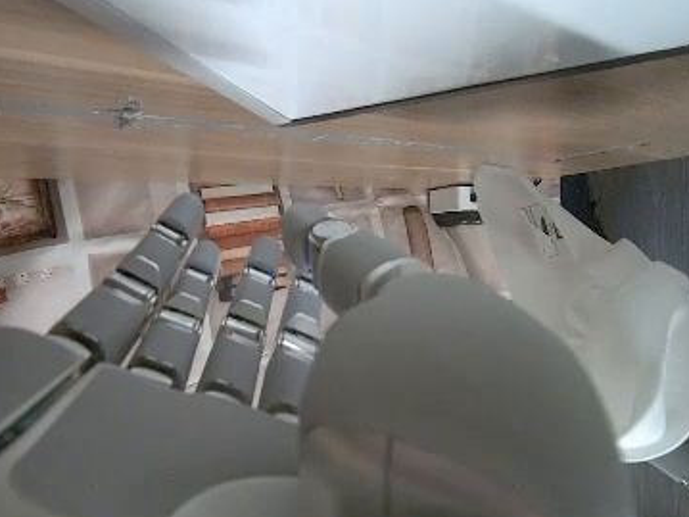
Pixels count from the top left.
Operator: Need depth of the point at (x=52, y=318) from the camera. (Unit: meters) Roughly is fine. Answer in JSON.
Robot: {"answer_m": 0.47}
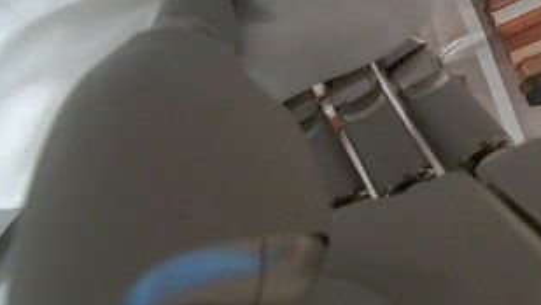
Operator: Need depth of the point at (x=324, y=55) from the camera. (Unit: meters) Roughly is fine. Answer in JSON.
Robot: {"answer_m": 0.12}
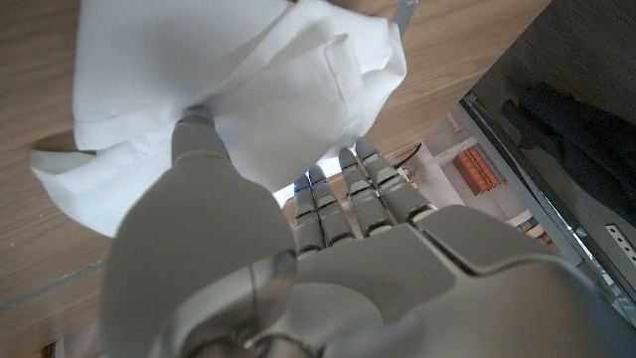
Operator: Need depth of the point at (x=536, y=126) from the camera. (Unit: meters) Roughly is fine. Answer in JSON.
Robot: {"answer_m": 1.12}
